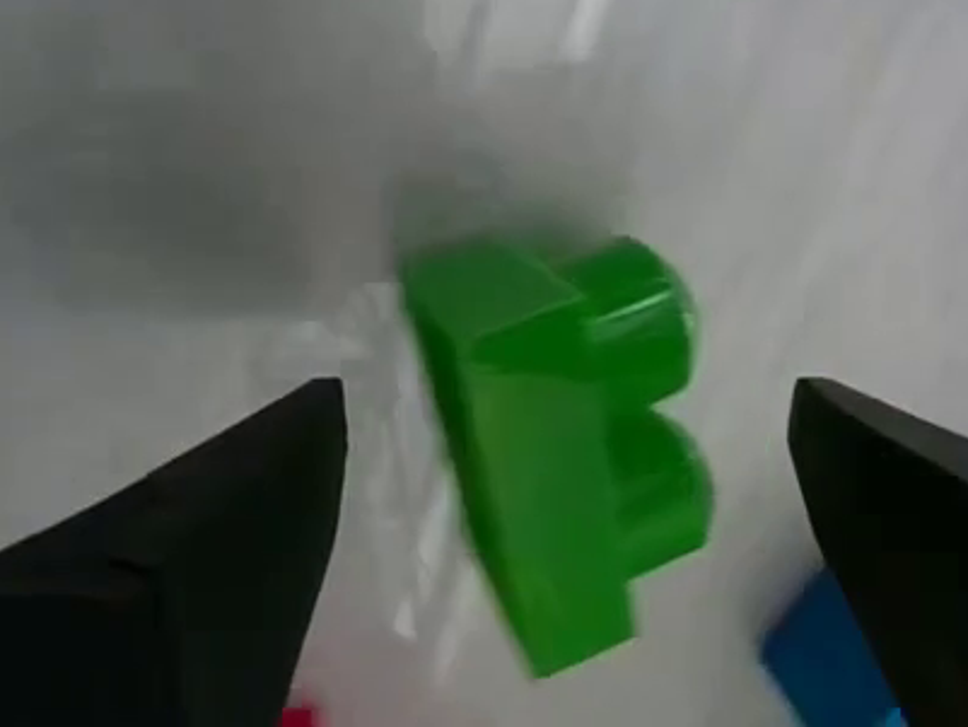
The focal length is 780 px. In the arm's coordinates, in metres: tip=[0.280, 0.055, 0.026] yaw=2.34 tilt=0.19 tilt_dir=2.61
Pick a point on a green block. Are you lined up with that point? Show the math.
Green block: at (561, 450)
Spot straight below the gripper: (564, 415)
Offset right in the picture ≈ -0.001 m
Offset up in the picture ≈ -0.006 m
Picture right, in the arm's axes = (cos(yaw), sin(yaw)) = (cos(2.34), sin(2.34)) = (-0.696, 0.718)
Picture up, in the arm's axes = (-sin(yaw), cos(yaw)) = (-0.718, -0.696)
Move = offset right × picture right + offset up × picture up = -0.001 × (-0.696, 0.718) + (-0.006) × (-0.718, -0.696) = (0.005, 0.003) m
Target = tip + move = (0.280, 0.055) + (0.005, 0.003) = (0.285, 0.058) m
Distance to move = √(0.005² + 0.003²) = 0.006 m
Lined up (within 0.02 m)? 0.006 < 0.02, so yes
